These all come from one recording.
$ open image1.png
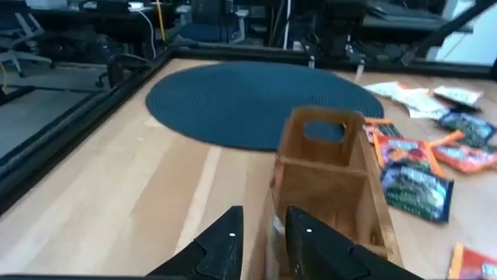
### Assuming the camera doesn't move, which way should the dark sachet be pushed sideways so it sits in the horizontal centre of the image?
left

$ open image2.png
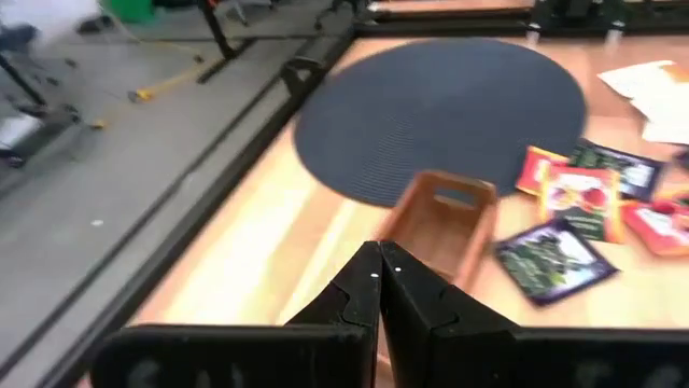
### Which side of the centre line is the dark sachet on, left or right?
right

